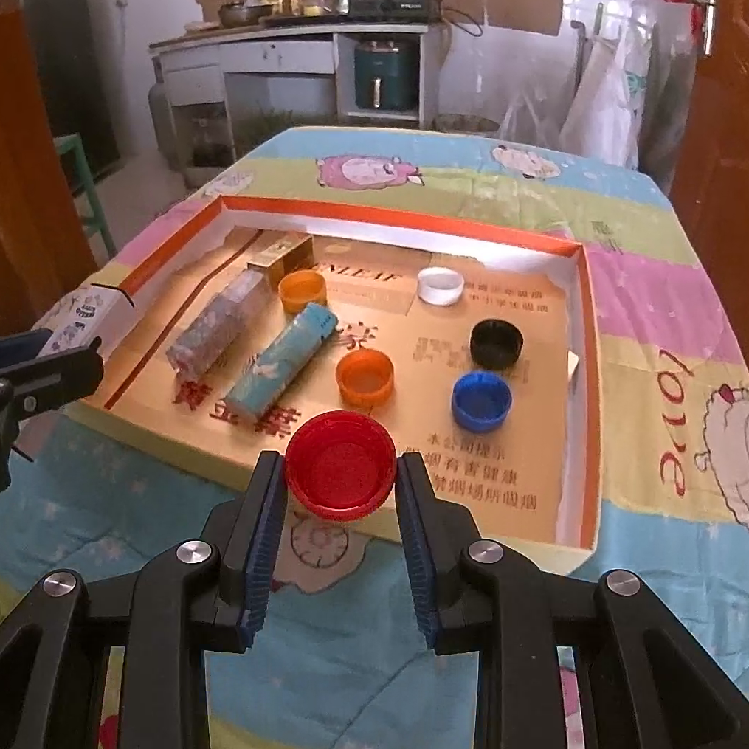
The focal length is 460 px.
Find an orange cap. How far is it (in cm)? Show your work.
Pixel: (362, 372)
Endpoints: (336, 378), (393, 378)
Size in the image = 393 - 336 = 57 px
Actual size ≈ 3.1 cm
Depth = focal length · actual size / size in the image = 460 · 3.1 / 57 = 25.0 cm
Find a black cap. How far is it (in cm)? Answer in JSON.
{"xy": [498, 342], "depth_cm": 24.9}
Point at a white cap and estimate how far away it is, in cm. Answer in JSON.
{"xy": [440, 285], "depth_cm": 29.0}
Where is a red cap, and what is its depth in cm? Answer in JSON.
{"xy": [342, 459], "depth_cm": 12.5}
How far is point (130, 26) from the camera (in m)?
1.994
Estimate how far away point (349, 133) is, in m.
0.597
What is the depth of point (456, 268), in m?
0.323
